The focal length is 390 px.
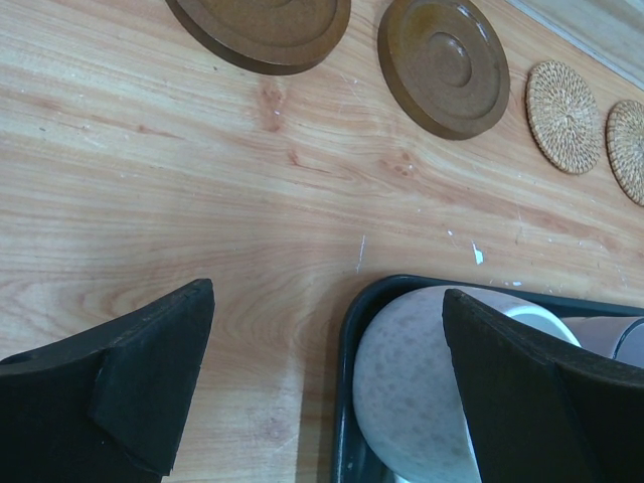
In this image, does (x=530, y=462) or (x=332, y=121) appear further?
(x=332, y=121)

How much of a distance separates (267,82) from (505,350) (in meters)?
0.183

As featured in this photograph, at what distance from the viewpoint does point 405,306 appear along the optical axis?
0.182m

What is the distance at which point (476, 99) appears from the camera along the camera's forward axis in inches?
10.77

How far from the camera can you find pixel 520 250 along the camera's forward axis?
0.289 m

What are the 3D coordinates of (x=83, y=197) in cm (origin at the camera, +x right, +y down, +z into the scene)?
(-10.6, -2.1, 16.9)

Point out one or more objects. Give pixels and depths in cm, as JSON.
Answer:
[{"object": "cream cup", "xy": [412, 392], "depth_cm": 15.3}]

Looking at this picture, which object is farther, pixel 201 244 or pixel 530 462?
pixel 201 244

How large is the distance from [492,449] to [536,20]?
367 millimetres

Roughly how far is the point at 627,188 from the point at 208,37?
0.379m

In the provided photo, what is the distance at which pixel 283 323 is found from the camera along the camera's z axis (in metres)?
0.201

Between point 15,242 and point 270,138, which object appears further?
point 270,138

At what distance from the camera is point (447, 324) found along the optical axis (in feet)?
0.466

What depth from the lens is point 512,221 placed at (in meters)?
0.289

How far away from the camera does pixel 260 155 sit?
0.681 feet

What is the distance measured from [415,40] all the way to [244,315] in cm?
20.6

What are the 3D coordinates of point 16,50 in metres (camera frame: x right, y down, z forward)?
(-0.132, -0.082, 0.165)

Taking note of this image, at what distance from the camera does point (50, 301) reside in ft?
0.520
